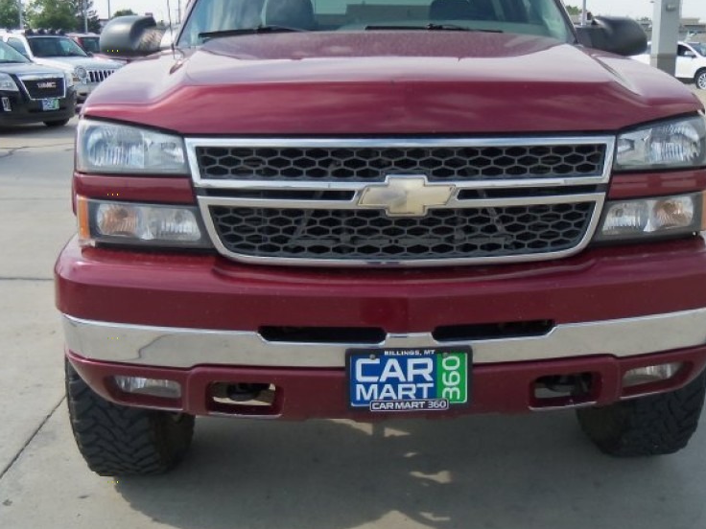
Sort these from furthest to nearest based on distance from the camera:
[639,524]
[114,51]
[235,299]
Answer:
[114,51] → [639,524] → [235,299]

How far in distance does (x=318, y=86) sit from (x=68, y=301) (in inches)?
35.2

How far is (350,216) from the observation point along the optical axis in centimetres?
239

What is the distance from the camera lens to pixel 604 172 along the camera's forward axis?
2411 mm

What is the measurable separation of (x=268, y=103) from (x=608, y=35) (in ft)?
6.66

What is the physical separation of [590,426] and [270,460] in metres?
1.19

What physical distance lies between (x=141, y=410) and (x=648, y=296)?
1581 mm

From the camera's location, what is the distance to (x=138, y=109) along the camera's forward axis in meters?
2.46

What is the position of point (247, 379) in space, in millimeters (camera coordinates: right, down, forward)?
(-281, 305, 2416)

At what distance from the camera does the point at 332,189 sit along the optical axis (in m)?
2.34

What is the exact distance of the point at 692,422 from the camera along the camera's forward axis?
3.00 metres

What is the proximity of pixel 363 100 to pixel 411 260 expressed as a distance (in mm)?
445

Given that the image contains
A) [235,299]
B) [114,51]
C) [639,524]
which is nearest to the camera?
[235,299]

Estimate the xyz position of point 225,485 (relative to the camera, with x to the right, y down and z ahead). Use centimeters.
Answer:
(-44, 76, 315)

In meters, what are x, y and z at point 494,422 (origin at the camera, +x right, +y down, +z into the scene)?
(0.57, 0.63, 3.57)

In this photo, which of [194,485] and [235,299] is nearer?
[235,299]

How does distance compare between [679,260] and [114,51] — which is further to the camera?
[114,51]

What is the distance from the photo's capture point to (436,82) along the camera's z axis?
7.77 ft

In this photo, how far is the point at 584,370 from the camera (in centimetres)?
242

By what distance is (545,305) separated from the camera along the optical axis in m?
2.35

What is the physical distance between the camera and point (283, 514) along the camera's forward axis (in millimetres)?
2961

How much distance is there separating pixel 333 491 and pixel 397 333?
98cm

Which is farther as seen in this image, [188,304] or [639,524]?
[639,524]
